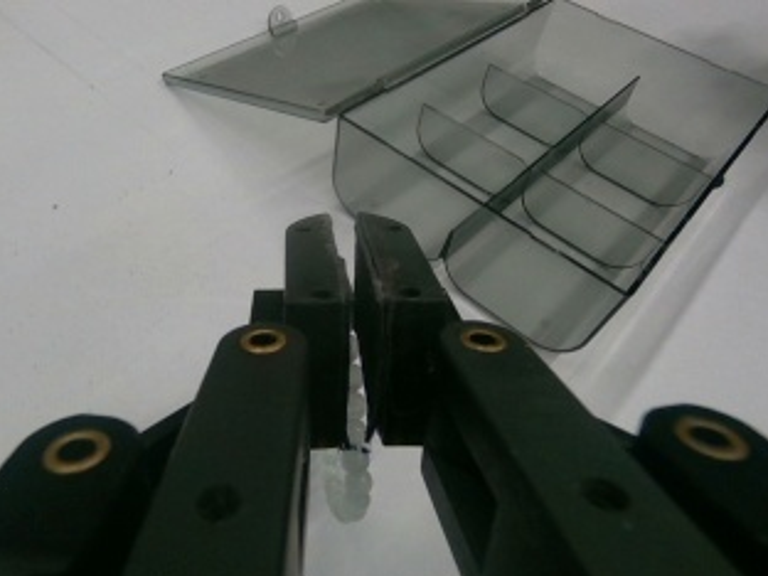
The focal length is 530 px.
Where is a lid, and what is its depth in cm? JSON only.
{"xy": [313, 67], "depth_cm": 30.8}
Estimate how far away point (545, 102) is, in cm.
30.4
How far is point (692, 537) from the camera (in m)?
0.047
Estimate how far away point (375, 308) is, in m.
0.086
